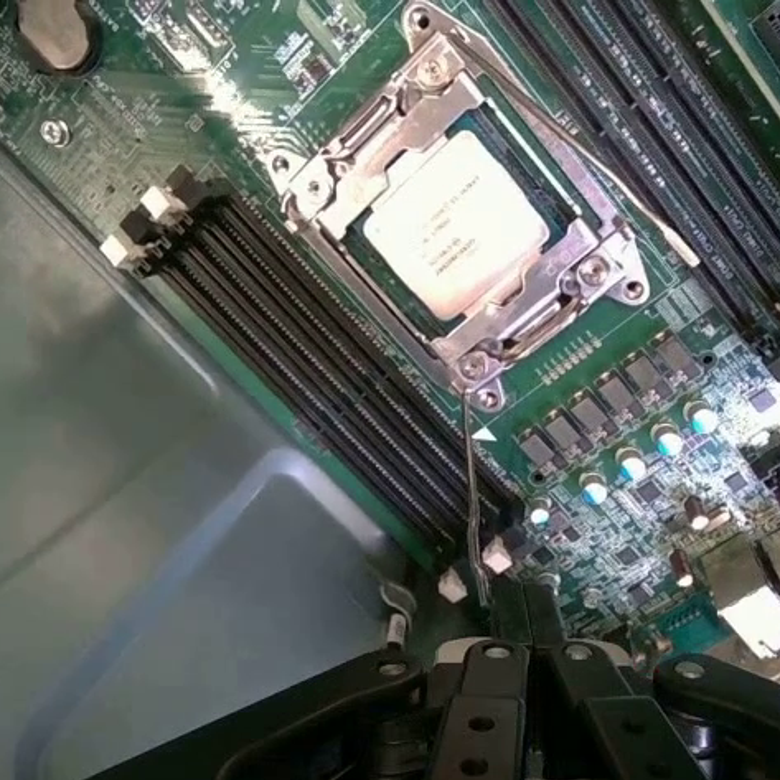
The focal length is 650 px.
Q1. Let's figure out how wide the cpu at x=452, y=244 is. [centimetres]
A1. About 4.3 centimetres.

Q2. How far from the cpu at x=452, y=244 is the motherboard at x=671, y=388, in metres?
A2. That's roughly 0.082 metres.

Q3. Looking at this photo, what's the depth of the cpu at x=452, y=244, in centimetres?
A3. It's roughly 18.7 centimetres from the lens.

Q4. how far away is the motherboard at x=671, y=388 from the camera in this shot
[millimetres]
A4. 204 millimetres or so.

